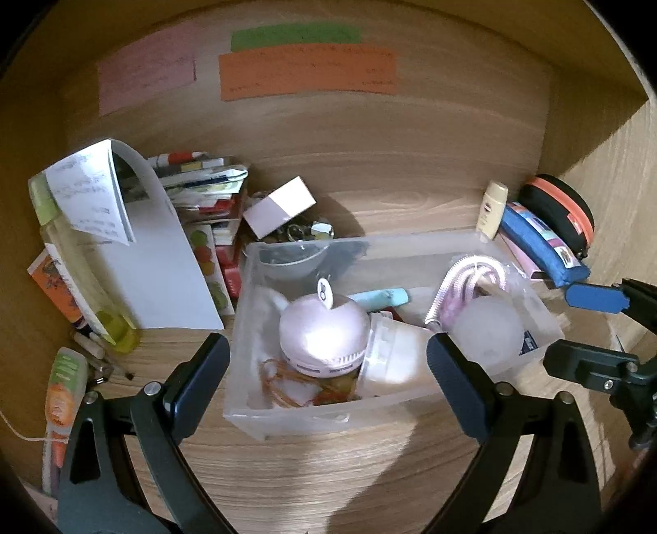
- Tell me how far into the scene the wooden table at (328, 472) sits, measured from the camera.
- 143 millimeters.
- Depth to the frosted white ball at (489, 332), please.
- 158 millimeters.
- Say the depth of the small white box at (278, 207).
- 250 millimeters.
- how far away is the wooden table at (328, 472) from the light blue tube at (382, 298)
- 176 millimeters.
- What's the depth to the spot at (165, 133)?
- 230 millimeters.
